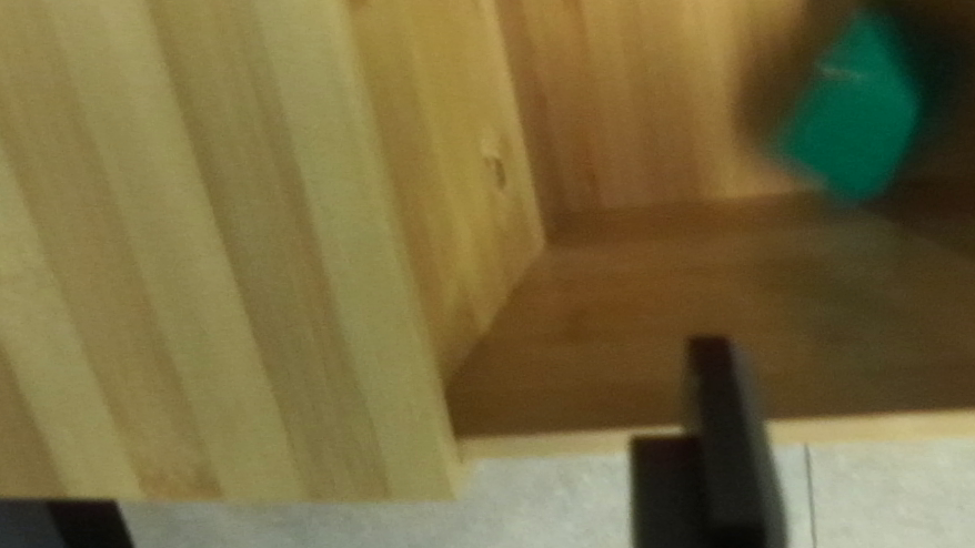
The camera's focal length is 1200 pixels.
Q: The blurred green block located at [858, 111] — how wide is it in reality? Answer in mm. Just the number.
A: 33
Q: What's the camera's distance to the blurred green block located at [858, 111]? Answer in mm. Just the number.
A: 320
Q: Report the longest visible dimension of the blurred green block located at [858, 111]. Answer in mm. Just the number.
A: 47
